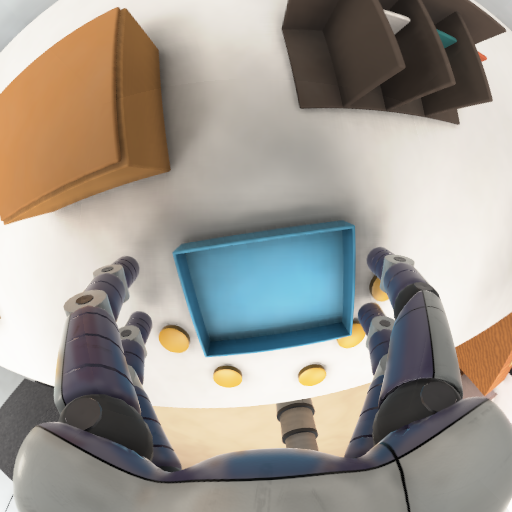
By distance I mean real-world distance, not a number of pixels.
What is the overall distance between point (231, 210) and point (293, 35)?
0.633 feet

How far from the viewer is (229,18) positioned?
0.451ft

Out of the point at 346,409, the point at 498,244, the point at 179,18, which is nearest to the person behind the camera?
the point at 179,18

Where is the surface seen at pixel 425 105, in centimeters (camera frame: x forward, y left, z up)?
(15.8, -18.5, 16.5)

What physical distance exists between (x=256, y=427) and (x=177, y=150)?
6.312 ft

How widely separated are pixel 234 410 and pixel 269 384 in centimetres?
142.9

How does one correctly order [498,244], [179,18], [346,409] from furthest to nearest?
[346,409] > [498,244] > [179,18]

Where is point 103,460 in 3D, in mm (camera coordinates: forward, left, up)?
(25, 32, -43)

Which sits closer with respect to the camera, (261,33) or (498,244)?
(261,33)

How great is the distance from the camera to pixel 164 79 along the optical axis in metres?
0.159

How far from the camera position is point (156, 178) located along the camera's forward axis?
191 millimetres

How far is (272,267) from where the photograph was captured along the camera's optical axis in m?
0.217

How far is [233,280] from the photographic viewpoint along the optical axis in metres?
0.221

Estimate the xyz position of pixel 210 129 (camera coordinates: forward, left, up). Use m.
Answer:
(0.179, 0.041, 0.114)

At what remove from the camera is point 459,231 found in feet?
0.699

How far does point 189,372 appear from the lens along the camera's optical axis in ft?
0.868

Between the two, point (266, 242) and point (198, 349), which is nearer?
point (266, 242)

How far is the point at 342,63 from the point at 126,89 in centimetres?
17.5

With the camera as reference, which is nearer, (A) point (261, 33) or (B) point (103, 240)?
(A) point (261, 33)

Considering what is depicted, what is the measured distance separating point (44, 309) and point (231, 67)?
1.346 feet

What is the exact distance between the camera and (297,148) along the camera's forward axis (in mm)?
186

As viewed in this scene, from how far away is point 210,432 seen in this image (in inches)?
57.59

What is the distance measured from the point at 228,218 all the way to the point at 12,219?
216mm
